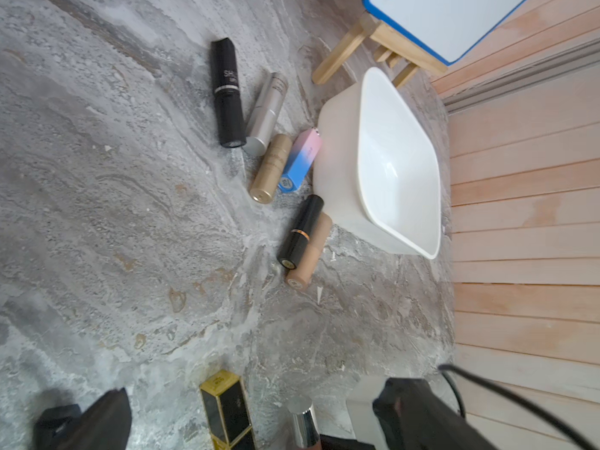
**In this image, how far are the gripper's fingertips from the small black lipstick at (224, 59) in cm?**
22.1 cm.

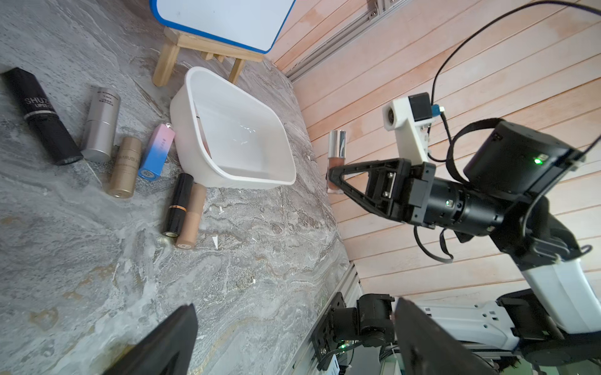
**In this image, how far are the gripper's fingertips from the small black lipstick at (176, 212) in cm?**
20.9 cm.

